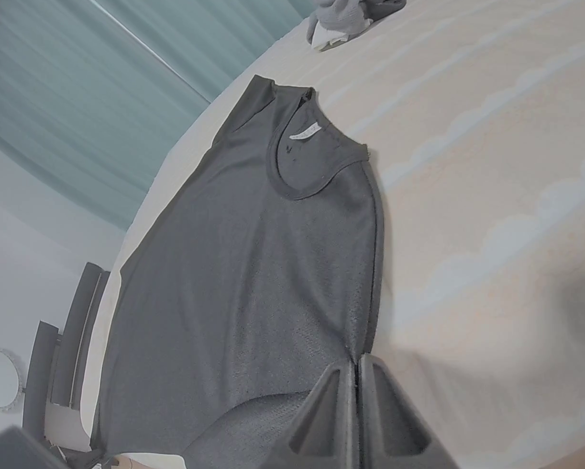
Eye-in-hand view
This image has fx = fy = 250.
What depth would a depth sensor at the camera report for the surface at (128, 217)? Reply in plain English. It's 90.4 inches away.
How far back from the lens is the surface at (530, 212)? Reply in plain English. The surface at (530, 212) sits about 2.9 inches away.
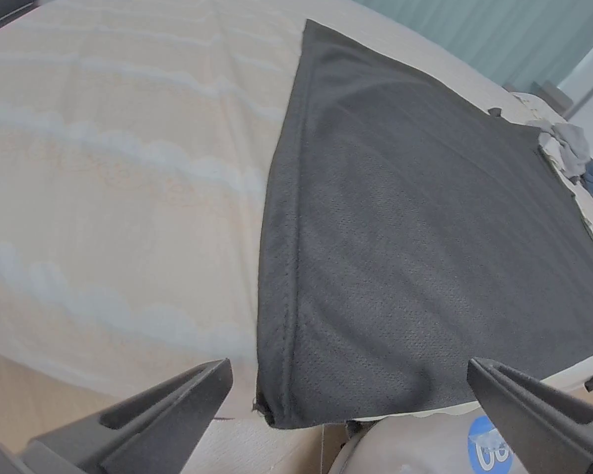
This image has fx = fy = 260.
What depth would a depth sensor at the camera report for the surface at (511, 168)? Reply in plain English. It's 10.3 inches away.
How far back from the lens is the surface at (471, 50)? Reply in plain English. The surface at (471, 50) sits about 46.1 inches away.
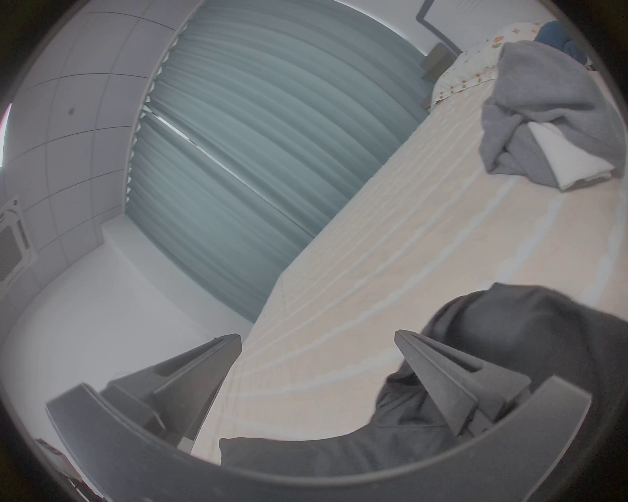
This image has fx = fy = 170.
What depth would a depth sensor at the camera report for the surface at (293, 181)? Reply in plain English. It's 49.7 inches away.
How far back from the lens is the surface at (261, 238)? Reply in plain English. The surface at (261, 238) sits about 60.7 inches away.
